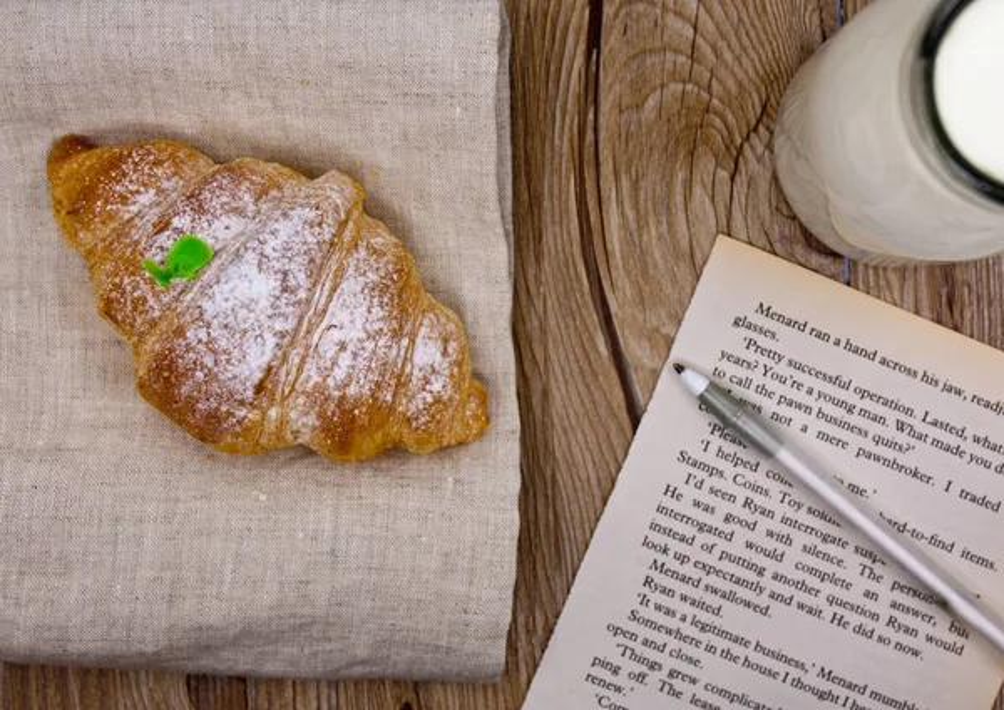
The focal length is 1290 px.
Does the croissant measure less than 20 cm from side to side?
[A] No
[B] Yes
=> B
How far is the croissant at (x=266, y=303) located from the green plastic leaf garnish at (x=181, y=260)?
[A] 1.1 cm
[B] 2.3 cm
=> B
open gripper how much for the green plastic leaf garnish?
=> 0.9 cm
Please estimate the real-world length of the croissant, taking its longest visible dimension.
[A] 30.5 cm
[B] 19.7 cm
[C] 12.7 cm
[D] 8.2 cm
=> C
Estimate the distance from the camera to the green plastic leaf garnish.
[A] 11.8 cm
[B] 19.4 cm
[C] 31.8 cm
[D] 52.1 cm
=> C
